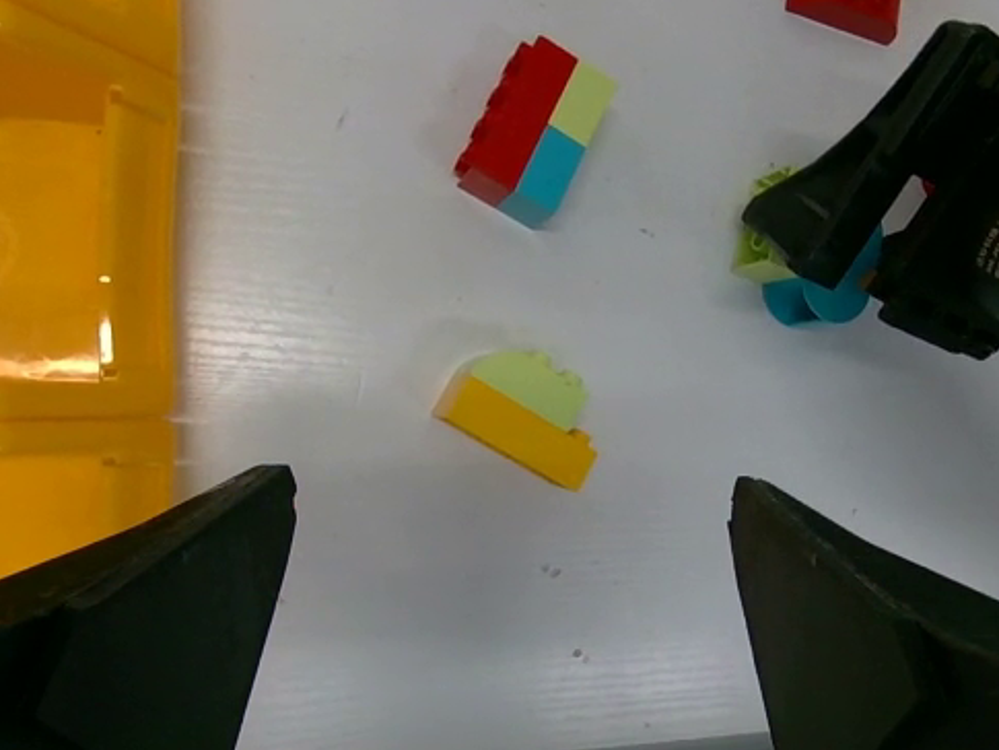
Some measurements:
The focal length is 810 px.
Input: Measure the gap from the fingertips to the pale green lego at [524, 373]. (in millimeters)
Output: 179 mm
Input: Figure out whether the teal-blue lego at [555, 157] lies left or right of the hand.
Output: right
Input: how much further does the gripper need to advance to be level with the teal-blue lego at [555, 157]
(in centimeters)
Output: 20.4 cm
